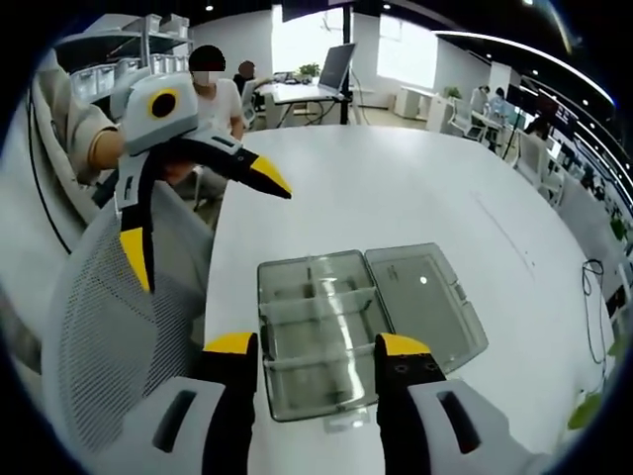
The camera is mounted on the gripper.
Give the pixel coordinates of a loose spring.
I'd need a view that shows the loose spring, and this one doesn't.

